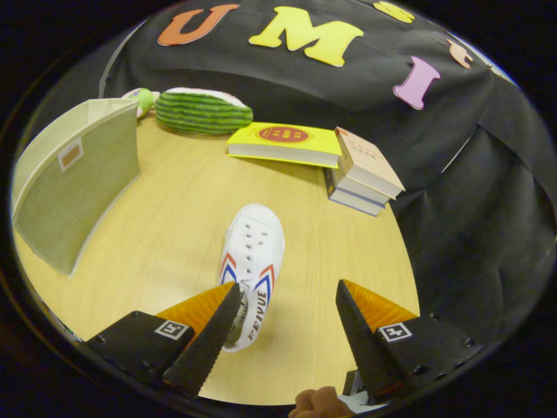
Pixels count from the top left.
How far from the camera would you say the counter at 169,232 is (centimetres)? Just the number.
24.1
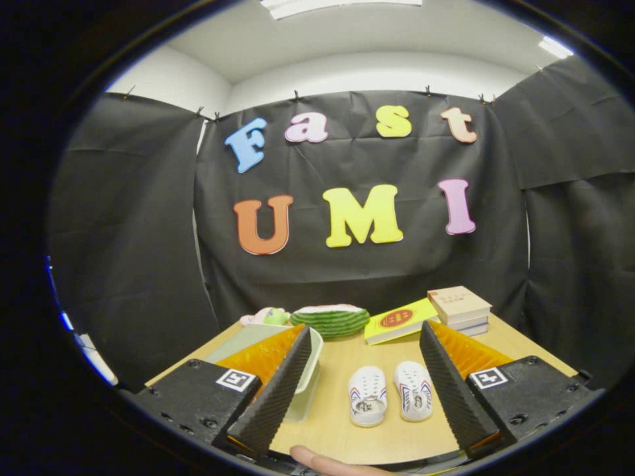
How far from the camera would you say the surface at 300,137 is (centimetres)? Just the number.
100.9
